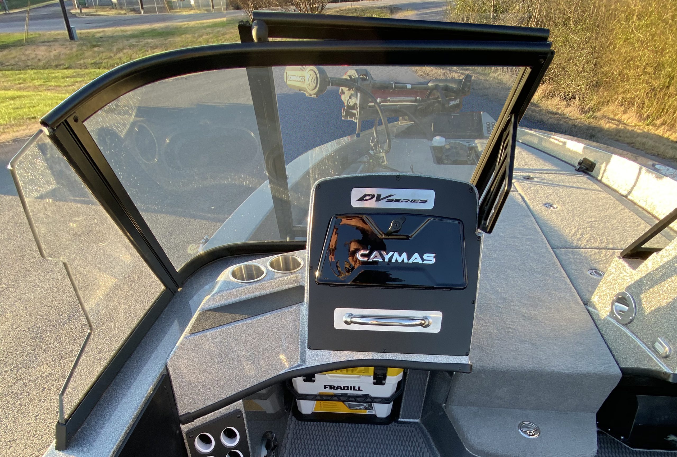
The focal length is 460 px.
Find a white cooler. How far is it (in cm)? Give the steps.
Location: (348, 387)
Edges: (298, 392), (396, 387)
Apparent size = √((396 − 298)² + (392 − 387)²) = 98 px
True size ≈ 31.3 cm
Distance = focal length × true size / apparent size = 460 × 31.3 / 98 = 146.9 cm
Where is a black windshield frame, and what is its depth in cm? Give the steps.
Location: (268, 58)
Edges: (97, 199), (540, 29)
Apparent size = √((540 − 97)² + (199 − 29)²) = 474 px
True size ≈ 101.2 cm
Distance = focal length × true size / apparent size = 460 × 101.2 / 474 = 98.2 cm
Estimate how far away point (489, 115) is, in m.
1.162
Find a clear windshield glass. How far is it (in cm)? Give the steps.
Location: (315, 127)
Edges: (115, 170), (504, 103)
Apparent size = √((504 − 115)² + (170 − 103)²) = 395 px
True size ≈ 106.1 cm
Distance = focal length × true size / apparent size = 460 × 106.1 / 395 = 123.6 cm
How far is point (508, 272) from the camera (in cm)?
168.0
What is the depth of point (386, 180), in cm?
112.1
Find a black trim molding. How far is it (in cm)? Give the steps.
Location: (319, 369)
Edges: (179, 418), (471, 365)
Apparent size = √((471 − 179)² + (418 − 365)²) = 297 px
True size ≈ 77.7 cm
Distance = focal length × true size / apparent size = 460 × 77.7 / 297 = 120.3 cm
